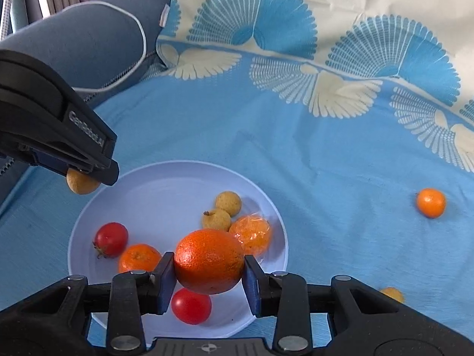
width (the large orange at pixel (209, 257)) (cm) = 3
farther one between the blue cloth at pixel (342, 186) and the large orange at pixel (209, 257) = blue cloth
